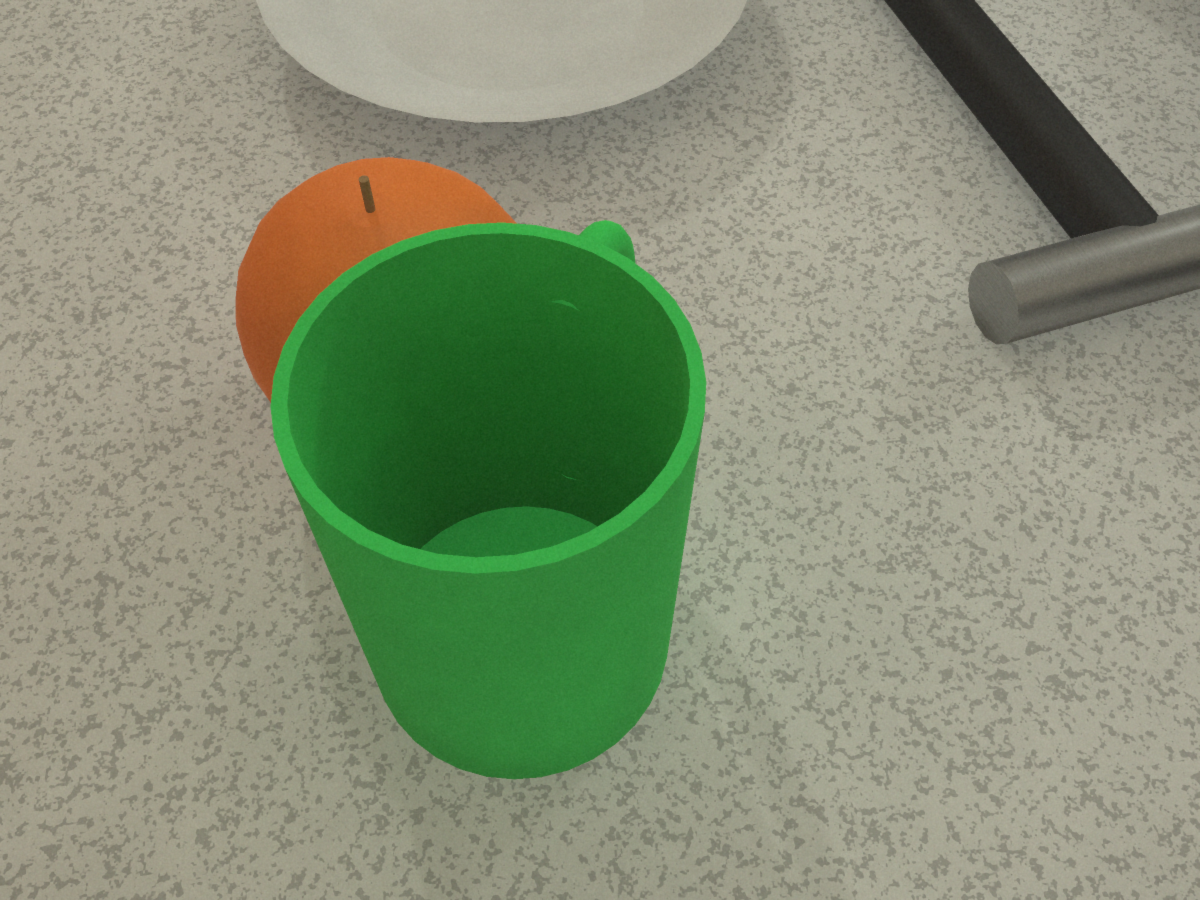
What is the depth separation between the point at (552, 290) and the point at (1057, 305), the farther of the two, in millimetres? about 102 millimeters
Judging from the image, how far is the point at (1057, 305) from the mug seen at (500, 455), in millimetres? about 179 millimeters
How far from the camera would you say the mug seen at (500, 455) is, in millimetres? about 293 millimeters
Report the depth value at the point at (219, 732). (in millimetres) about 284 millimeters
